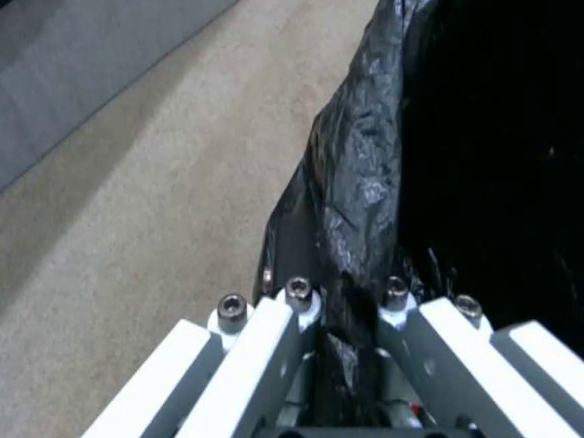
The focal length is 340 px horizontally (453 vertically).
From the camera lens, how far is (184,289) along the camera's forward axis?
0.425 meters

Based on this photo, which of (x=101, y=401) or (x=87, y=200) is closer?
(x=101, y=401)

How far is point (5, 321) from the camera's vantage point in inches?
15.53

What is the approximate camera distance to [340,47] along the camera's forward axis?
65.7 cm

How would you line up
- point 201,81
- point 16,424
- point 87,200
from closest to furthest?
1. point 16,424
2. point 87,200
3. point 201,81

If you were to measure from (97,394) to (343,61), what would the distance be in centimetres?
55.7

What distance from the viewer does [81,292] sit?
41.5 cm

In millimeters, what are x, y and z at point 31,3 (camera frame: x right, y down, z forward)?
(-314, -194, 395)

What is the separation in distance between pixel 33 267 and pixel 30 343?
0.257 feet

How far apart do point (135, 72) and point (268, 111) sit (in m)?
0.233

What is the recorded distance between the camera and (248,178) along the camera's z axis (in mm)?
506

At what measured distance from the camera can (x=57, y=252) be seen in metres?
0.436

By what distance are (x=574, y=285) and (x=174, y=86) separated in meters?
0.572

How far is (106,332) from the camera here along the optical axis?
39.7 centimetres

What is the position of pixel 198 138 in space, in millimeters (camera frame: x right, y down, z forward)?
(-150, -97, 533)

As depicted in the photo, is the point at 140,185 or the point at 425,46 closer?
the point at 425,46

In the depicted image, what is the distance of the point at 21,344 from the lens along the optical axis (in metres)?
0.385

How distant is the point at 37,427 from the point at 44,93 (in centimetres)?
31.9

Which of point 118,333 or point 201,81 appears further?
point 201,81

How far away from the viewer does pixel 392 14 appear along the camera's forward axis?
0.122 meters

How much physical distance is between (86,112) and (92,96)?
0.89 inches

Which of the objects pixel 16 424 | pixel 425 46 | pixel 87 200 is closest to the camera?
pixel 425 46

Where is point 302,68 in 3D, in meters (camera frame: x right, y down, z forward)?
(0.021, -0.213, 0.623)
